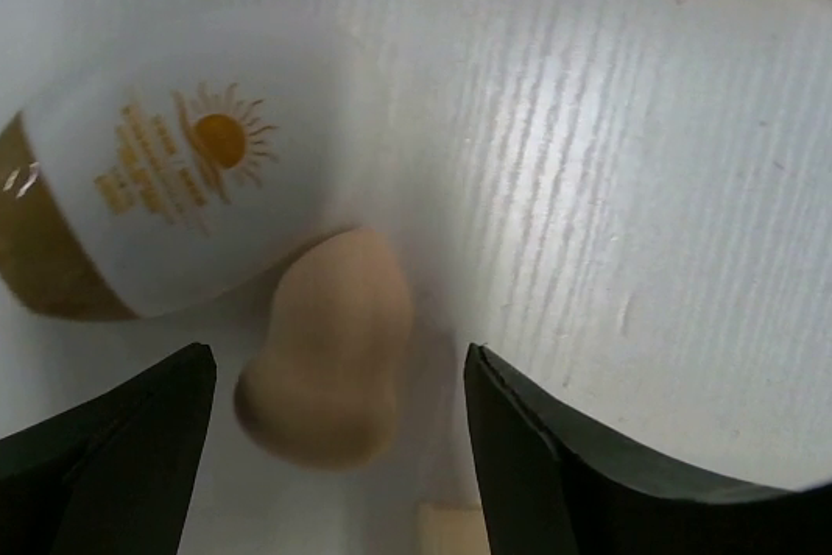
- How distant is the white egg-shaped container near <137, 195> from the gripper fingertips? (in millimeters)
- 59 millimetres
